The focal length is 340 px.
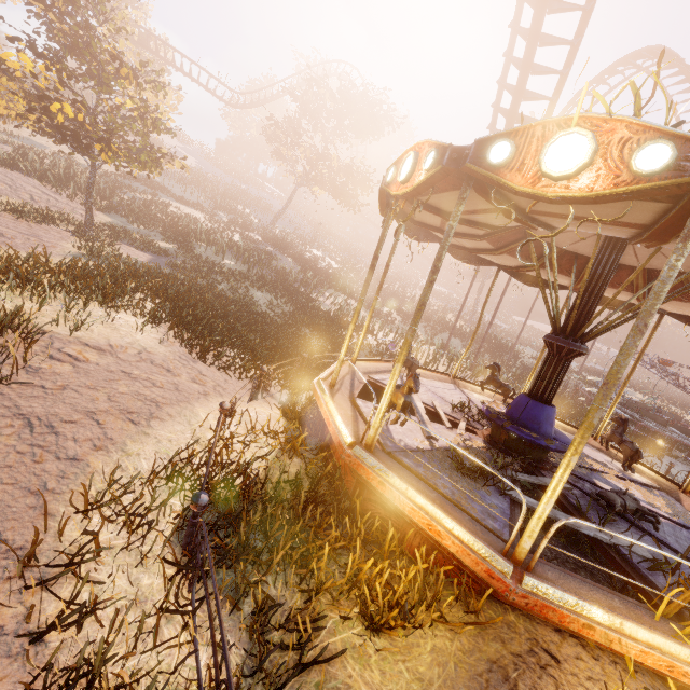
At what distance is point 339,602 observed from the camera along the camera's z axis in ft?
11.1

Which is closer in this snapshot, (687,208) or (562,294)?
(687,208)

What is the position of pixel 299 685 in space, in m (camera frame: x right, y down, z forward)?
(-0.36, 2.68, 2.71)

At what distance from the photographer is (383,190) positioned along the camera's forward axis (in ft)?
18.1

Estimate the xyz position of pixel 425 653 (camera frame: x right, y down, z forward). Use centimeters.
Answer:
(70, 267, 299)

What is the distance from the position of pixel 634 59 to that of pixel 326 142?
23391 millimetres

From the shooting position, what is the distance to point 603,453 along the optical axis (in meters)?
8.06

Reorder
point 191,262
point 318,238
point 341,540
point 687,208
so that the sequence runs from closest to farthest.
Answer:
point 687,208
point 341,540
point 191,262
point 318,238

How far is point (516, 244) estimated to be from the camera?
7.12 metres

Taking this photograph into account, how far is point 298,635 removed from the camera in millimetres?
3088

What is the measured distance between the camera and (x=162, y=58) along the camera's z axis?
35281 millimetres

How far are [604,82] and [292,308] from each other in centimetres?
2645

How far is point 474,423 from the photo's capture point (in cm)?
718

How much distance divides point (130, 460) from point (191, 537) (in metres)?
1.31

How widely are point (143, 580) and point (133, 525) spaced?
53 centimetres

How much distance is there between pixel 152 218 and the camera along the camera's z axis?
765 inches

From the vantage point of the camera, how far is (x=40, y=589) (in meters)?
2.55

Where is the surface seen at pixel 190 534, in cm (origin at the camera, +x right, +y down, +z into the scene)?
(-150, 183, 334)

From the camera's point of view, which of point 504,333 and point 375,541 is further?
point 504,333

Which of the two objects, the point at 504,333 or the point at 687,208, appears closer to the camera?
the point at 687,208

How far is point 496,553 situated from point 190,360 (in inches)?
246

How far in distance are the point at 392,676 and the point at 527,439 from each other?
162 inches

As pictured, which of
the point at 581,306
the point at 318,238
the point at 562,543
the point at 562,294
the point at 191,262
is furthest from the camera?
the point at 562,294
